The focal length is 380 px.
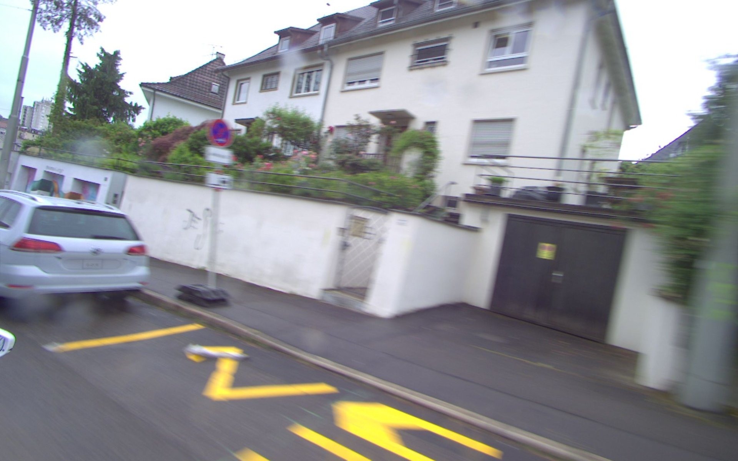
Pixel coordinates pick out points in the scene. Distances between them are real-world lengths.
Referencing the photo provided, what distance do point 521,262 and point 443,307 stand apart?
190 centimetres

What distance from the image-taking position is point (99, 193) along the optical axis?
13.2 meters

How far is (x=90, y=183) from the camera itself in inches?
563

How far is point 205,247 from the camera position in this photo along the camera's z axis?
9552 mm

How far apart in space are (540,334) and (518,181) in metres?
5.82

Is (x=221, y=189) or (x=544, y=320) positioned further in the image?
(x=544, y=320)

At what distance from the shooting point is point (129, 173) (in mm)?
13204

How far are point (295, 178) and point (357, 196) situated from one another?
6.83 feet

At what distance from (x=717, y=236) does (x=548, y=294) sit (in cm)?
370

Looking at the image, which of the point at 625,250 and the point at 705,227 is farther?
the point at 625,250

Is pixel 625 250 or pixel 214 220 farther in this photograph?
pixel 214 220

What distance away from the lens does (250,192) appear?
9.04 m

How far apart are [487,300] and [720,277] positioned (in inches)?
183

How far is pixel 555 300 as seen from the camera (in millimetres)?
7582

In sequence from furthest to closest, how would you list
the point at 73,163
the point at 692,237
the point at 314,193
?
the point at 73,163 > the point at 314,193 > the point at 692,237

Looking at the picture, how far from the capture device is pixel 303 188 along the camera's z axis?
335 inches

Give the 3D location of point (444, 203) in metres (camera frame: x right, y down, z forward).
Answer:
(2.53, -1.21, 12.97)

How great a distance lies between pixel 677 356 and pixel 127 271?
712cm

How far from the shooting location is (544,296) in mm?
7695

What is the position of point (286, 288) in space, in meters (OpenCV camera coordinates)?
(-1.77, 0.96, 7.95)

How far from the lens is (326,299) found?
7370mm

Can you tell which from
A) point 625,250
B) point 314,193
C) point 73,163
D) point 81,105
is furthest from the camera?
point 81,105

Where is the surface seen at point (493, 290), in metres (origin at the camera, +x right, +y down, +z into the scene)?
(2.71, 1.06, 8.34)
